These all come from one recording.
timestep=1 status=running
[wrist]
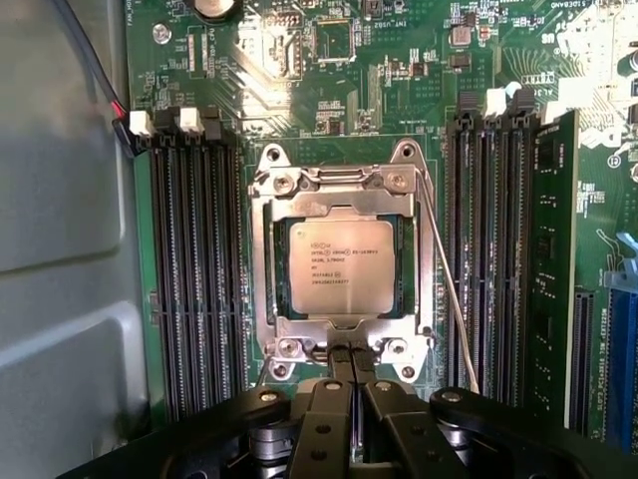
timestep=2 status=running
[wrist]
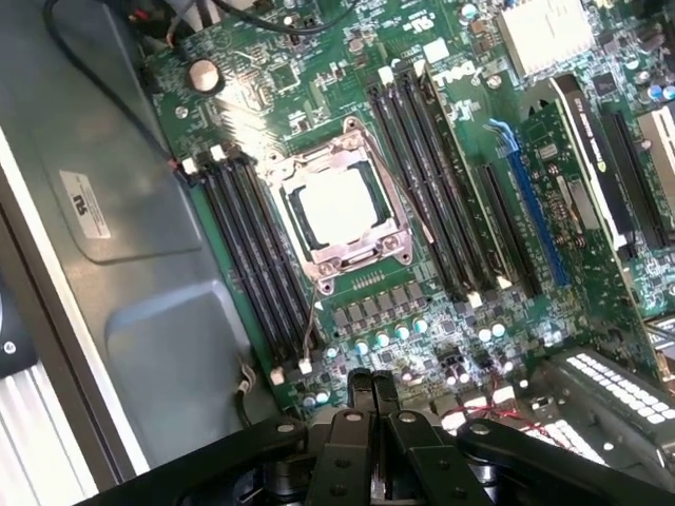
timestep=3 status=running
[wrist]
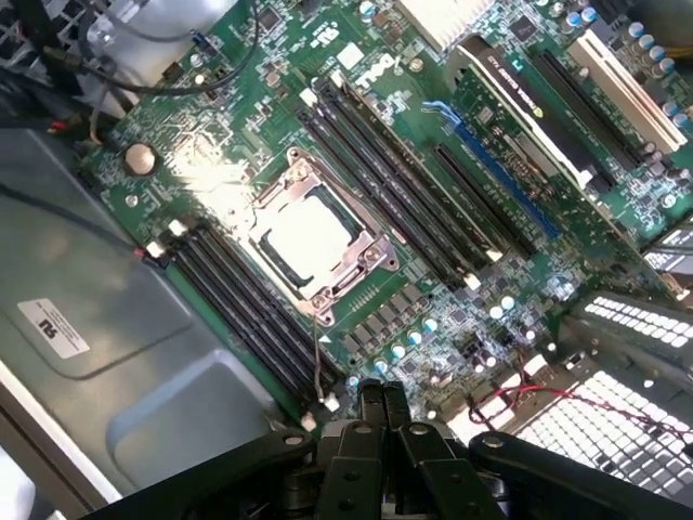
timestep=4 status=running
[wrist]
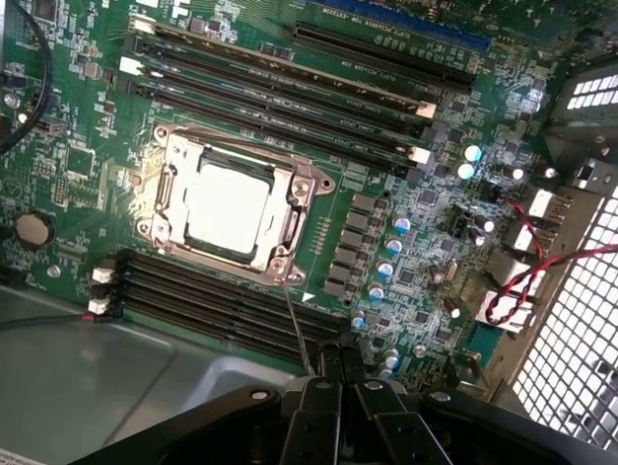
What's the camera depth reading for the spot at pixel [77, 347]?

21.3 cm

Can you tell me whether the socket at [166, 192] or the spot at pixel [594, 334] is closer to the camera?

The spot at pixel [594, 334]

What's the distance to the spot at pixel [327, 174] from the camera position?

21.0 cm

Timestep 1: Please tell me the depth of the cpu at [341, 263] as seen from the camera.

16.2 cm

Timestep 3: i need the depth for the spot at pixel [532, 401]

25.3 cm

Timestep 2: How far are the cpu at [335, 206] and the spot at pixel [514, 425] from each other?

17.4 cm

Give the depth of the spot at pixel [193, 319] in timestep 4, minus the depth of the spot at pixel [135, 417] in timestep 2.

7.9 cm

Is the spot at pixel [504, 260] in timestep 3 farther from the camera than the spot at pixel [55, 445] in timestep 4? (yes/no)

Yes

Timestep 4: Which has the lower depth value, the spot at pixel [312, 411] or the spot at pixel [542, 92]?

The spot at pixel [312, 411]

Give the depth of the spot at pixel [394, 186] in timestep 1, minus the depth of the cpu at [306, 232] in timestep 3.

-11.2 cm

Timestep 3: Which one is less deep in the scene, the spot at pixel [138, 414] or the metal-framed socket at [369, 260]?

The spot at pixel [138, 414]

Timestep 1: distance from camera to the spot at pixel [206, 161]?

16.5 cm

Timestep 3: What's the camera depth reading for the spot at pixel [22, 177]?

23.9 cm

